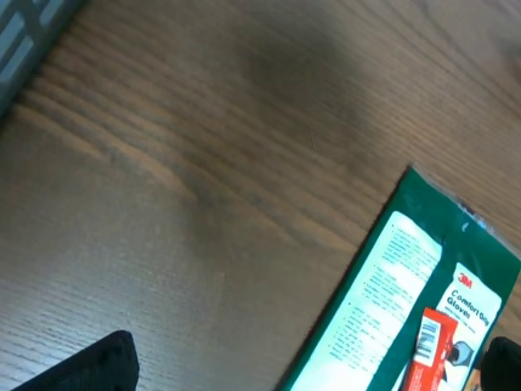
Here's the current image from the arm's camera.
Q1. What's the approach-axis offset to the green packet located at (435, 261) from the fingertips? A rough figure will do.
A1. 8 inches

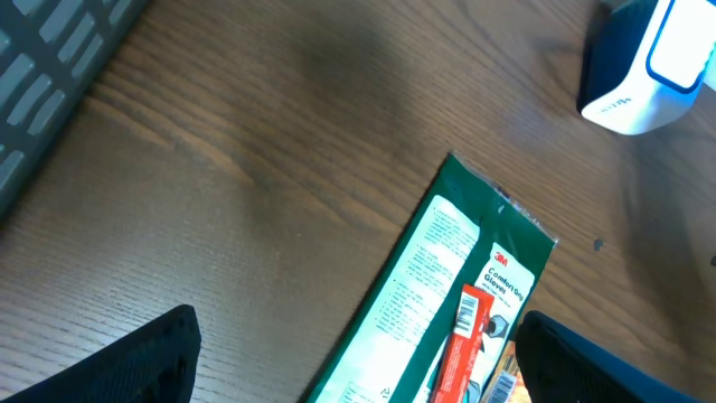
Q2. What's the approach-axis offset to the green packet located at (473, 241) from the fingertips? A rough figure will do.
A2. 8 inches

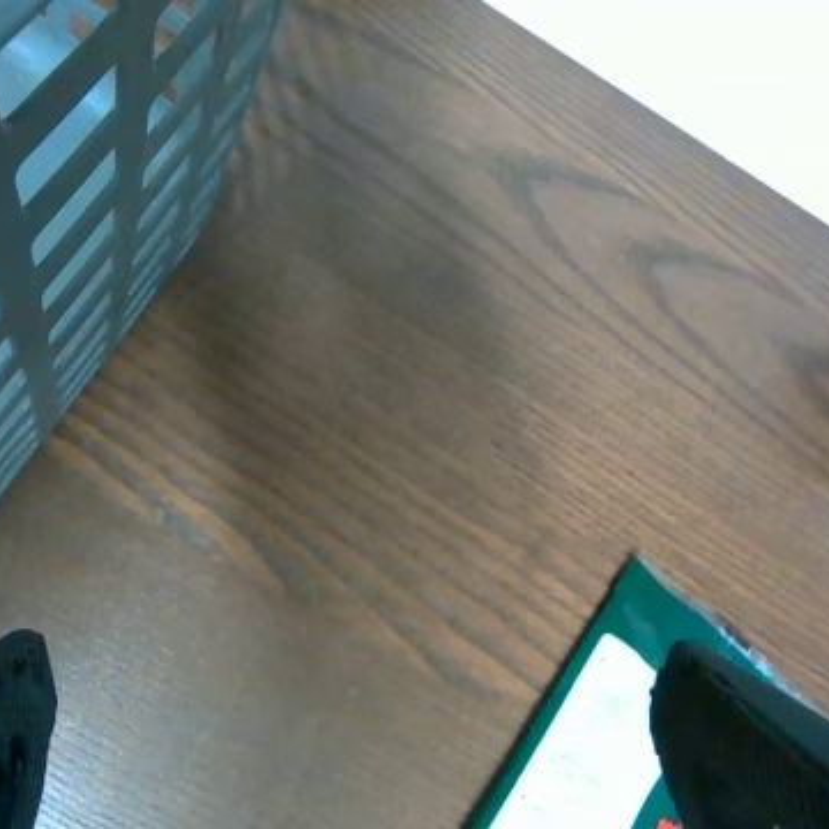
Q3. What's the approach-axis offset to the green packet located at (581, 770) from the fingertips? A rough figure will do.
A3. 6 inches

